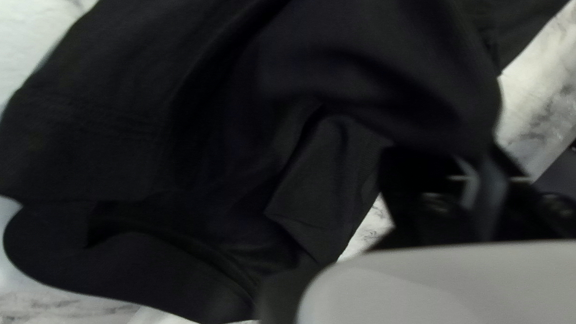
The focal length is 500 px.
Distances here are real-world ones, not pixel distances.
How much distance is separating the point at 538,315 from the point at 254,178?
7.59 inches

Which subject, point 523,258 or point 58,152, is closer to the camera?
point 523,258

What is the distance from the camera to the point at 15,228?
202 mm

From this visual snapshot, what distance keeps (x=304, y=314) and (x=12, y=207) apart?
0.580 feet

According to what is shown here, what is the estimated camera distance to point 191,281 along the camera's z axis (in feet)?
0.886

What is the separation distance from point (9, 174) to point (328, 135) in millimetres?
168

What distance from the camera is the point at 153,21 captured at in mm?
170

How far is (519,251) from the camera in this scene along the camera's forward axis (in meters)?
0.082

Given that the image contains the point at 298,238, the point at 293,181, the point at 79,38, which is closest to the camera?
the point at 79,38

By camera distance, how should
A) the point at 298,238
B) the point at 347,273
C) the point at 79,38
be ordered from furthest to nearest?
the point at 298,238, the point at 79,38, the point at 347,273

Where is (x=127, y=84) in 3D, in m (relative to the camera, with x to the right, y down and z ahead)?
(-0.058, -0.028, 0.173)

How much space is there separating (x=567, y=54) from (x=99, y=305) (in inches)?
17.63

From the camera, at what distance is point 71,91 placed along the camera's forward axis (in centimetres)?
15.7

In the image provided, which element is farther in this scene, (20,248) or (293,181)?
(293,181)

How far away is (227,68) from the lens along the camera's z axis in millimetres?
208

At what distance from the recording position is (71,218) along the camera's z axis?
19.0cm

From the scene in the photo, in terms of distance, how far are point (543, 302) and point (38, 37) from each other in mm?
167

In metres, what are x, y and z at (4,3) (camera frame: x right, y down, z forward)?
(-0.093, -0.052, 0.153)

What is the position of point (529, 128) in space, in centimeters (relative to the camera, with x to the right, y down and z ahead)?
(24.3, -3.5, 53.4)

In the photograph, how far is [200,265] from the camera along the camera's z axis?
0.272 m

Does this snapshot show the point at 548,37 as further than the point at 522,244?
Yes

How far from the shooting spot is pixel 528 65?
0.439 meters

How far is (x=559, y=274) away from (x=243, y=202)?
208 mm
